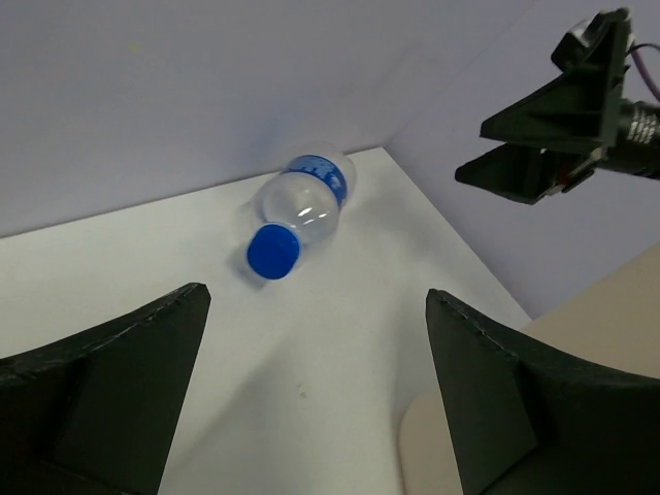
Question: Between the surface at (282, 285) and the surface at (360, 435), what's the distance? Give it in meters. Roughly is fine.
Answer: Roughly 0.11 meters.

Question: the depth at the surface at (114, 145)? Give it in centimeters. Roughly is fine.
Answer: Roughly 17 centimeters.

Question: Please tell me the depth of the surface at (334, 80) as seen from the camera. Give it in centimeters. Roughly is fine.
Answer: Roughly 30 centimeters.

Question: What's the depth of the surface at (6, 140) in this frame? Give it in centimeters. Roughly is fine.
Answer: Roughly 13 centimeters.

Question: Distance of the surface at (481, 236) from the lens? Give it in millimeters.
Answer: Roughly 722 millimeters.

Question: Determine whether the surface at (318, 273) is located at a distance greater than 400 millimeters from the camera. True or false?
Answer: False.

